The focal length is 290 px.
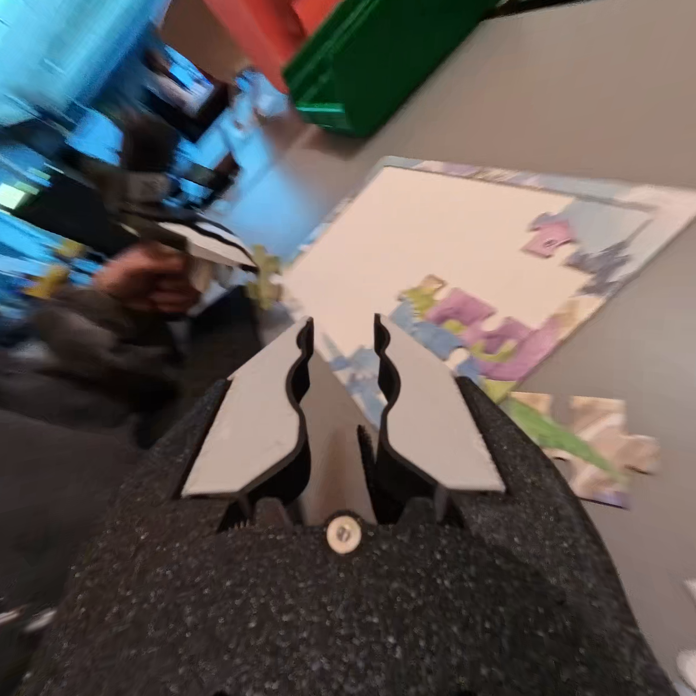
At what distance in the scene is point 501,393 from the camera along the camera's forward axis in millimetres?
164

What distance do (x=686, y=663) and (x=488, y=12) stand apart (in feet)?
2.027

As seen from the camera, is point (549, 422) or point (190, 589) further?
point (549, 422)

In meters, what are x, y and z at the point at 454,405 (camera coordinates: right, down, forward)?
(0.030, 0.016, 0.083)

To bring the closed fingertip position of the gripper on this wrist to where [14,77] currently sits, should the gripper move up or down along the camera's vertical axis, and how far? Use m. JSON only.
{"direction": "up", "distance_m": 3.444}

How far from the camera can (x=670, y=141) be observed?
176mm

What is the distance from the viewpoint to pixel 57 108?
4043mm

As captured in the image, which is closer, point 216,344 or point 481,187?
point 481,187

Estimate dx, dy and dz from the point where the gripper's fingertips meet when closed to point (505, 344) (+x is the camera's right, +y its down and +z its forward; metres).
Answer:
(0.095, 0.013, 0.022)

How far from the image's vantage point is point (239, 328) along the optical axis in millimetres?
324

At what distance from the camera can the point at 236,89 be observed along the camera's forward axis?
1.088m

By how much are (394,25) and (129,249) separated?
1.038 m

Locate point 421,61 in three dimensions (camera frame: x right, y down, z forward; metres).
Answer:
(0.096, -0.373, 0.380)

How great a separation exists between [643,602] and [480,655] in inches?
4.83

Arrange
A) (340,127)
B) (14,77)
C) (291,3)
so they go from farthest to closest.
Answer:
1. (14,77)
2. (291,3)
3. (340,127)

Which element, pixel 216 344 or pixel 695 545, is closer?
pixel 695 545

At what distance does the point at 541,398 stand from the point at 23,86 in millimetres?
6641

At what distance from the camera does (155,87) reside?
293.1 centimetres

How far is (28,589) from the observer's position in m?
0.166

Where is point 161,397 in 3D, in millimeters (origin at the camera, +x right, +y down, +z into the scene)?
(-225, 59, 352)

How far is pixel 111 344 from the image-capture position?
1.058 feet

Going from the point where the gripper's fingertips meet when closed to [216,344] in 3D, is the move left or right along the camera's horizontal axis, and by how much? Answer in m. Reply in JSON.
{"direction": "left", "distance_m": 0.145}

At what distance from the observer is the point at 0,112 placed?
3923 millimetres

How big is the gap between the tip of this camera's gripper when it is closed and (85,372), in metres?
0.329

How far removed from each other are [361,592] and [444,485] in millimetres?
27

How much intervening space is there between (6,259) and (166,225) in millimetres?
4169

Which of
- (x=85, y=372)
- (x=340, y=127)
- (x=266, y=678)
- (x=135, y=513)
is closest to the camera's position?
(x=266, y=678)
